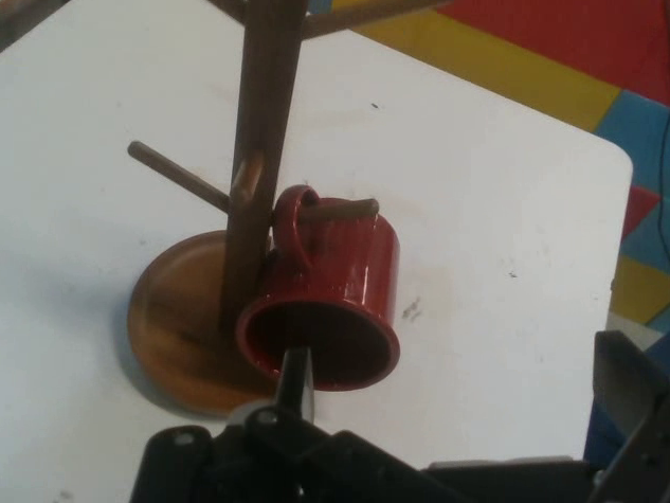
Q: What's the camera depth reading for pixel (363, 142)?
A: That's 61.5 cm.
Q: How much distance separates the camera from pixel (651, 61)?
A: I'd say 86.5 cm.
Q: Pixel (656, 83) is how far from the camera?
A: About 88.3 cm from the camera.
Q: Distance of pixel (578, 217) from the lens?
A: Estimated at 61.1 cm.
